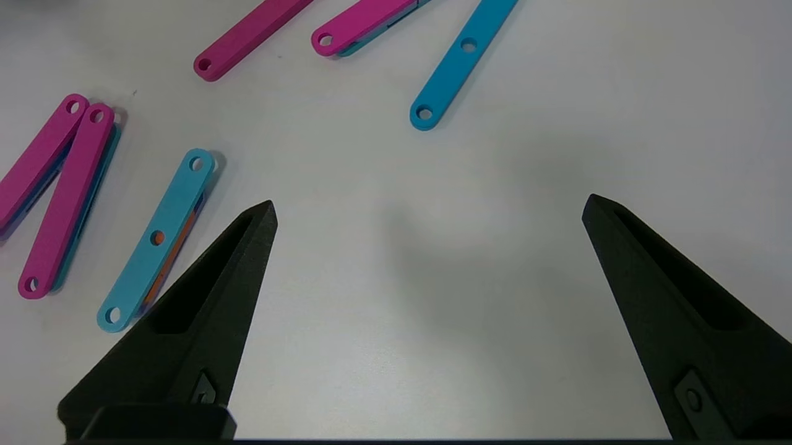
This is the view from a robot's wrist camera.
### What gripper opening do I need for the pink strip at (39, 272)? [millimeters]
About 21 millimeters, judging by the image.

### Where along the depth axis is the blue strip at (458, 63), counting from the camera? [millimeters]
239 millimeters or so.

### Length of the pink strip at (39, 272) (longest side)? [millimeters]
Roughly 128 millimeters.

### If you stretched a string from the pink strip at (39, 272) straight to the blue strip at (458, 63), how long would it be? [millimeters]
About 283 millimeters.

